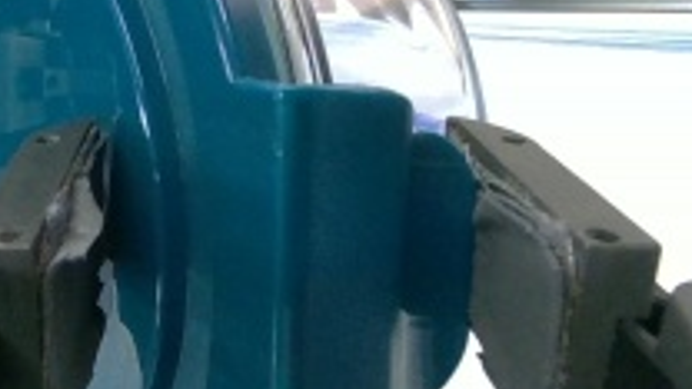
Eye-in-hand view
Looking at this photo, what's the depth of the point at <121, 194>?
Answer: About 9 cm.
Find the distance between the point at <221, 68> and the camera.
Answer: About 8 cm.
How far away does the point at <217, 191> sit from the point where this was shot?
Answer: About 8 cm.
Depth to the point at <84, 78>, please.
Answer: About 10 cm.
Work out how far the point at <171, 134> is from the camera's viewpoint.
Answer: About 9 cm.
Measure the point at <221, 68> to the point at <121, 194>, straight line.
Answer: About 3 cm.
